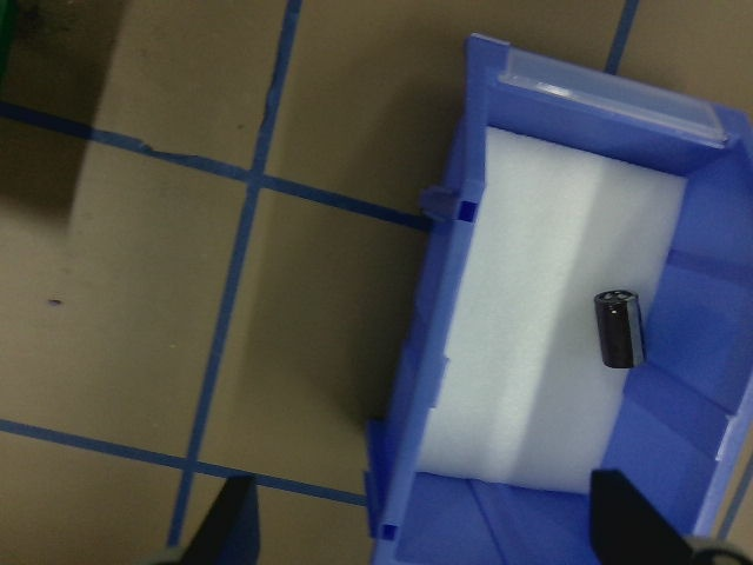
| remaining stroke from the fingertips to the capacitor (cm) | 26.2 |
| pre-approach TCP alignment for the capacitor (cm; use signs: + is left and down) | -17.2, -1.4 |
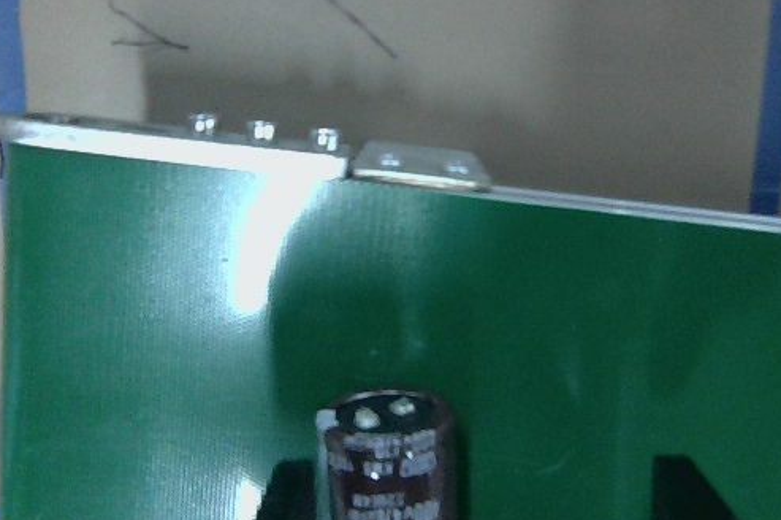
| pre-approach TCP alignment for the capacitor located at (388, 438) (cm; use signs: + is left and down) | 2.0, -1.2 |
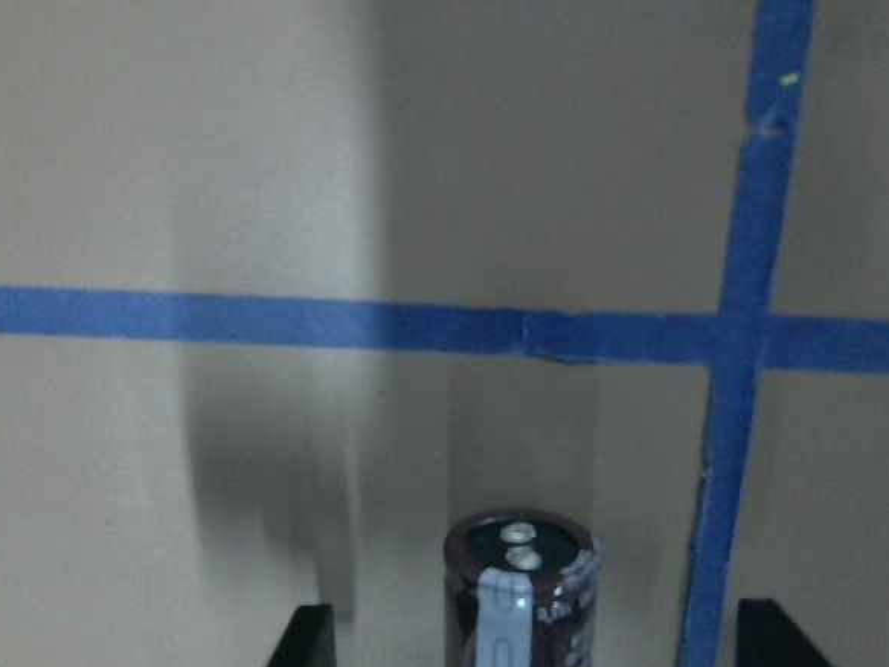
| pre-approach TCP alignment for the capacitor (cm; positive means left and down) | 0.4, -2.5 |
